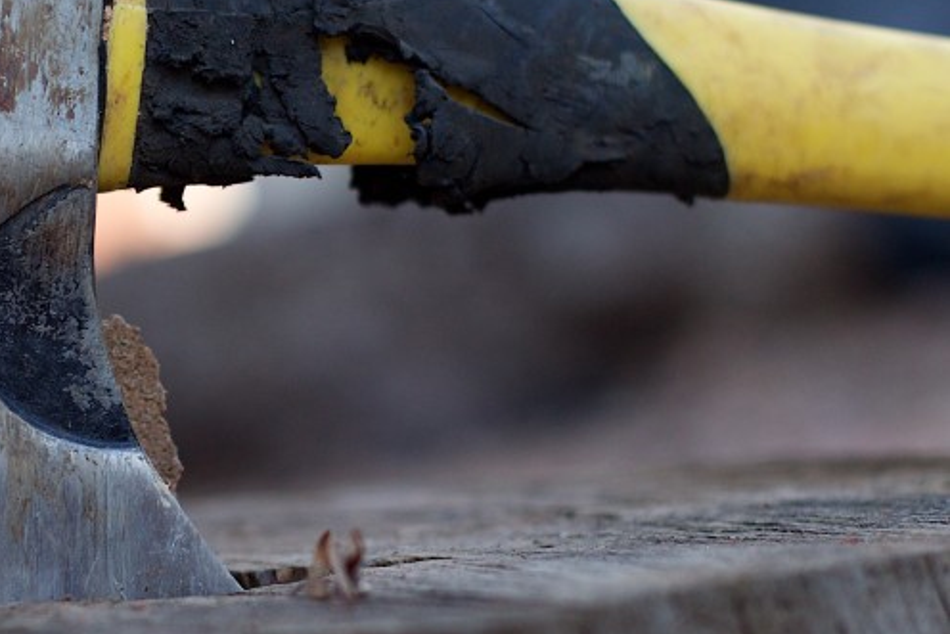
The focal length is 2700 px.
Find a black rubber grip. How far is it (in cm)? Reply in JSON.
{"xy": [414, 12], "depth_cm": 53.5}
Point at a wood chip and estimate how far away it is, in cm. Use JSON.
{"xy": [142, 395], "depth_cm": 53.0}
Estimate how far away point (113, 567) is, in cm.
48.7
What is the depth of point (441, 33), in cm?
53.7
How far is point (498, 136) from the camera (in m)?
0.542
